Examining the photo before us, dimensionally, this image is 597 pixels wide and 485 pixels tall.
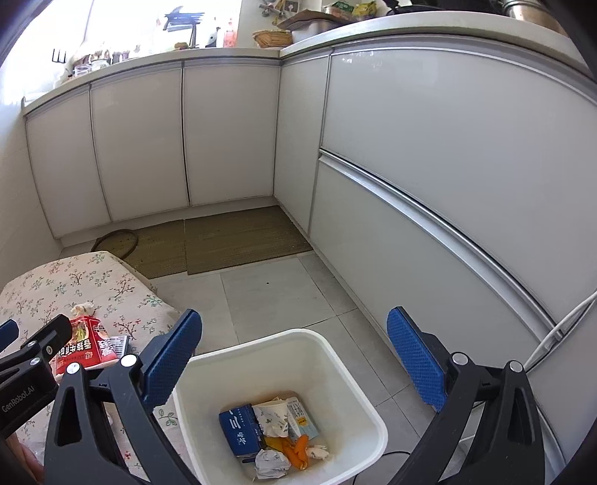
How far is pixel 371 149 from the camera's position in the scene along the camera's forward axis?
45.6 centimetres

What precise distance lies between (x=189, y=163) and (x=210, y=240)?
33.9 cm

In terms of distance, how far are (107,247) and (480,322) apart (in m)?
1.260

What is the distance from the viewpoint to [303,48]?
0.549 meters

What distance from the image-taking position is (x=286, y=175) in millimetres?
916

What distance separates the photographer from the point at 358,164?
505 millimetres

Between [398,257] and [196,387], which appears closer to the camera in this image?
[196,387]

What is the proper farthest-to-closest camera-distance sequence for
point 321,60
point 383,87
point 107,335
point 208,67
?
point 208,67
point 321,60
point 383,87
point 107,335

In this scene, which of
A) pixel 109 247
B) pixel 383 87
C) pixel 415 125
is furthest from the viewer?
pixel 109 247

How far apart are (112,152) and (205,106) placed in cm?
42.3

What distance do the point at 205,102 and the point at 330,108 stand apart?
20.09 inches

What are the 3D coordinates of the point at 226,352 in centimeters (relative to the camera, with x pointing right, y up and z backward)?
(-9.5, -14.5, -27.2)

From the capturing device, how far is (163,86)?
0.609 m

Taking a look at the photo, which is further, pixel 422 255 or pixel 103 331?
pixel 422 255

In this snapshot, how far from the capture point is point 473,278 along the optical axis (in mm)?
283

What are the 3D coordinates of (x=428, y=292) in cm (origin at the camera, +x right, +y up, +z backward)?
(24.3, -9.2, -37.5)

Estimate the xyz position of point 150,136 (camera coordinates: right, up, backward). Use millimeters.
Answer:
(-573, 417, -699)

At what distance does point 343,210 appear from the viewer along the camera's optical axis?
60.1cm

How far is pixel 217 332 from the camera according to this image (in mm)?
571

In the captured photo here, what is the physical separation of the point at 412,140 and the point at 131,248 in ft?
3.382

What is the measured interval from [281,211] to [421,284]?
83.7 cm

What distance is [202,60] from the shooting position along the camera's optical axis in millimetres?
614

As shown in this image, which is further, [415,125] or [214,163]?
[214,163]
